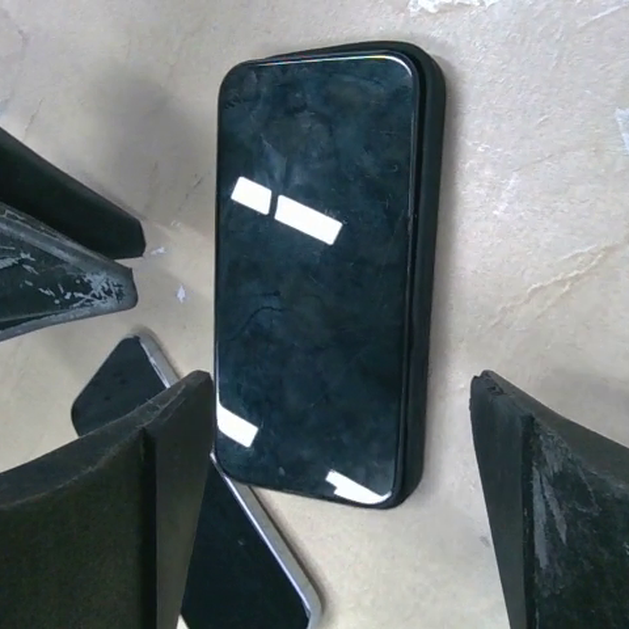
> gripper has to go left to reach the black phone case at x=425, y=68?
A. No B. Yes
A. No
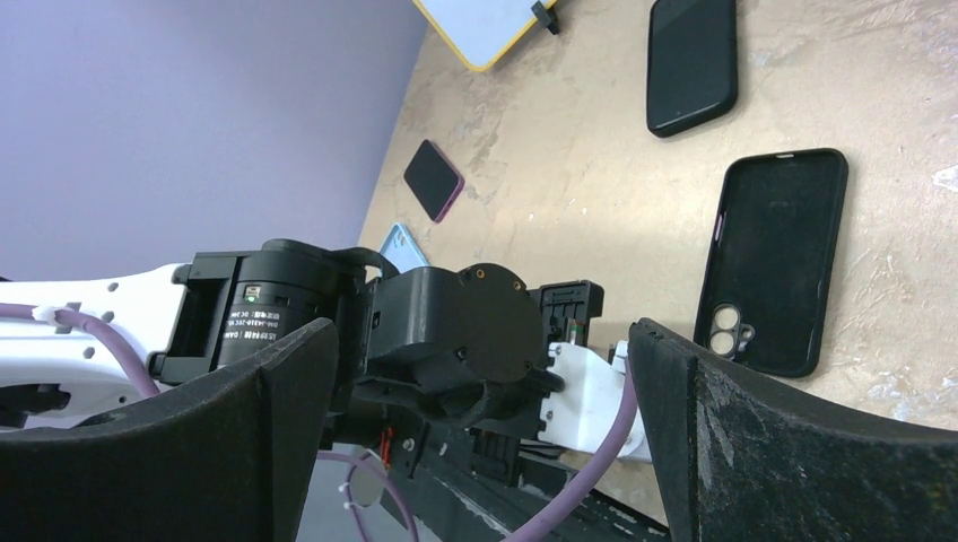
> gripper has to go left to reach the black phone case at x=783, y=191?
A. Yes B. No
B. No
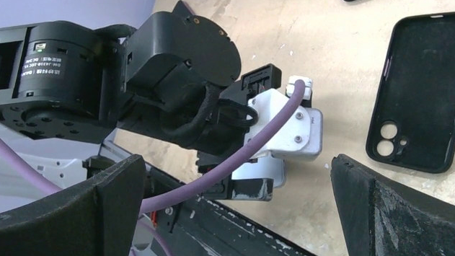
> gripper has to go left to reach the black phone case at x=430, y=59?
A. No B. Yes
A. No
